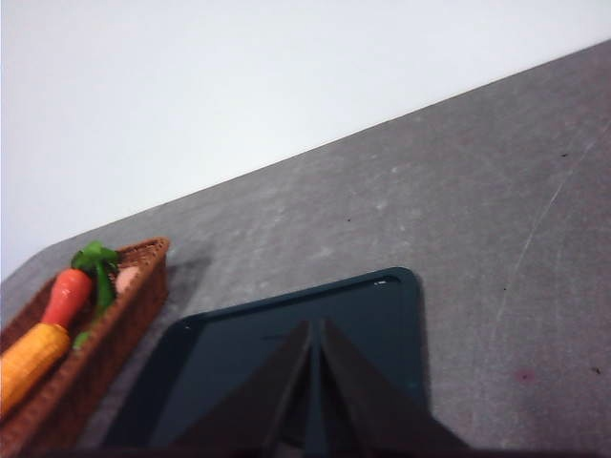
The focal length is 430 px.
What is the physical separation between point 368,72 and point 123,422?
585mm

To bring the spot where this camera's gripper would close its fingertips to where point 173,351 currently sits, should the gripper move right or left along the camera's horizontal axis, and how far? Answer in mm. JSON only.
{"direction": "left", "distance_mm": 139}

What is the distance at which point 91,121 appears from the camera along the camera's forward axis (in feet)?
2.644

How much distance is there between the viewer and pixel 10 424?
426 millimetres

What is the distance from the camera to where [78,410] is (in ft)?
1.248

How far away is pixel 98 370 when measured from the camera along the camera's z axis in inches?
15.88

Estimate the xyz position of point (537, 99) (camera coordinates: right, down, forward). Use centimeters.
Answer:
(28.8, -16.4, 55.5)

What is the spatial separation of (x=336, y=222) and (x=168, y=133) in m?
0.445

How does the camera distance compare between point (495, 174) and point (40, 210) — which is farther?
point (40, 210)

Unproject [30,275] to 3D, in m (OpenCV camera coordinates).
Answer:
(-0.571, 0.096, 0.873)

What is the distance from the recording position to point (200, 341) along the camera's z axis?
42.4cm

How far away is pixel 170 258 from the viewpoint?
63.6 cm

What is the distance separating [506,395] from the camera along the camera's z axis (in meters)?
0.251

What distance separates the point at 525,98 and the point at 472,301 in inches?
14.76

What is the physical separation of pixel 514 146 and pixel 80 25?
2.289 ft

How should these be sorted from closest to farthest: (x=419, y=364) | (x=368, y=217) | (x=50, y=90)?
(x=419, y=364) < (x=368, y=217) < (x=50, y=90)

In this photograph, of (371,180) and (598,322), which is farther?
(371,180)

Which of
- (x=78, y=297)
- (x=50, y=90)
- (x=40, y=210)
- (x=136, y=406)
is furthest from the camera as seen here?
(x=40, y=210)

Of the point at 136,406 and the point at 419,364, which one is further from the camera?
the point at 136,406

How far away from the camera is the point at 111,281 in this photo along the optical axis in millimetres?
538

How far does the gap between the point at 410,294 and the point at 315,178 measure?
34.0cm

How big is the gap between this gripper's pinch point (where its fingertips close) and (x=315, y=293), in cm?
28.0

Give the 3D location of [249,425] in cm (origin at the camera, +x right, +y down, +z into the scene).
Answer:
(-1.0, 3.2, 7.1)

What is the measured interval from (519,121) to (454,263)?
0.860ft

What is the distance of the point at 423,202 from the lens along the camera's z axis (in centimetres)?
46.7

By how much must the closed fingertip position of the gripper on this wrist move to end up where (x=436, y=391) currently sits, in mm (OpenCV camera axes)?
(77, 74, 149)

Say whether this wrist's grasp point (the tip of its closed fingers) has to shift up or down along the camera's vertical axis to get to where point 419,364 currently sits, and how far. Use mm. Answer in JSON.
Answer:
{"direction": "down", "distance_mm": 61}
